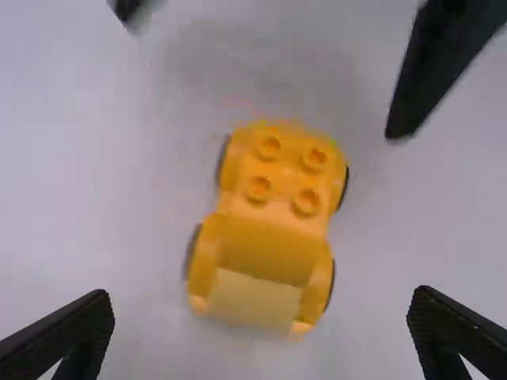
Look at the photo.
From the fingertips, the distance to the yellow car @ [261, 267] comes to 0.6 inches.
